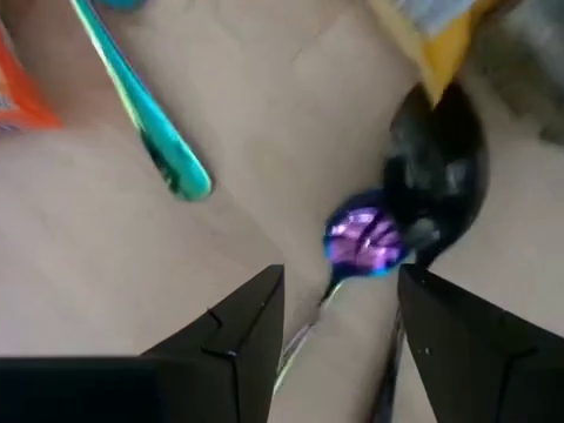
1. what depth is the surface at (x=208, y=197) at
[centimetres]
about 14.9 cm
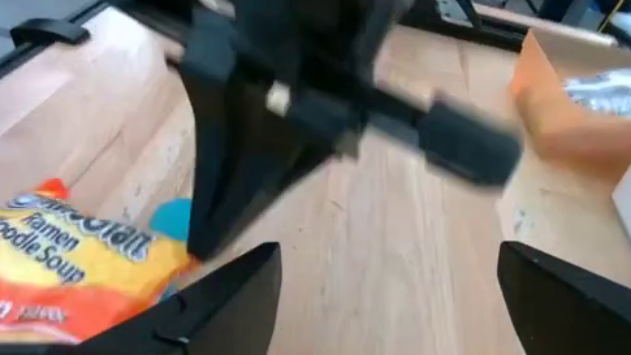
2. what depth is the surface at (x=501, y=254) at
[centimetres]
about 10.3 cm
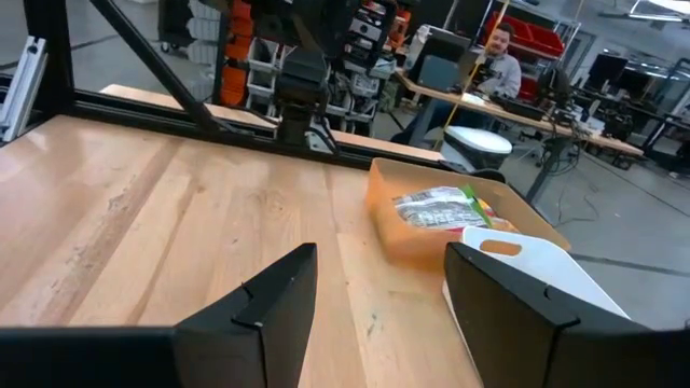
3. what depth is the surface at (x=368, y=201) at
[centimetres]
about 53.9 cm
